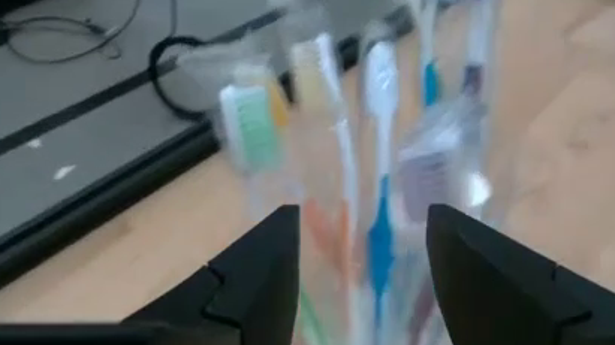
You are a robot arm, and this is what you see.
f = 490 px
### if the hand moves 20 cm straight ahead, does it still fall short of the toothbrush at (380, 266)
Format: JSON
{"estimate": false}

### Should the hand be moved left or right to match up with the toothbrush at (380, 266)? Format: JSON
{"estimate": "right"}

